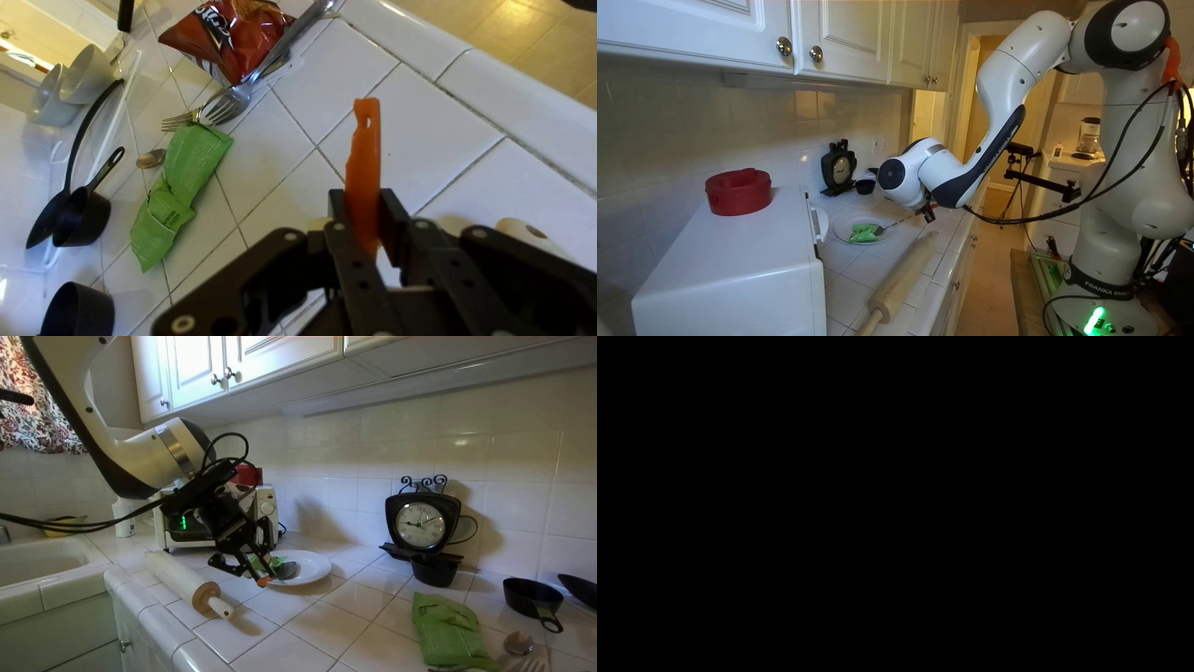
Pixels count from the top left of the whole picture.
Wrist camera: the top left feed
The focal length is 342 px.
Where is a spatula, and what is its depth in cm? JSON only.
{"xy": [366, 151], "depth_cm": 15.8}
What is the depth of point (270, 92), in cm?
39.6
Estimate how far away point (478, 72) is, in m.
0.26
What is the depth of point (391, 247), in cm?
14.5
